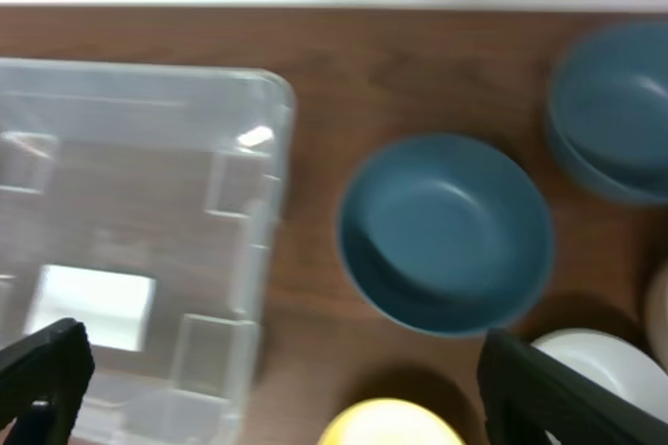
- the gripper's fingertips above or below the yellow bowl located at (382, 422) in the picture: above
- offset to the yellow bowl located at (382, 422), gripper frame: 0.085m right, 0.243m down and 0.178m forward
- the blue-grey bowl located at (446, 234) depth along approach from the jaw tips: 0.292m
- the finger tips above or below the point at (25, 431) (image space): above
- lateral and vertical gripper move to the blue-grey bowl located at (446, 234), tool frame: 0.157m right and 0.130m down
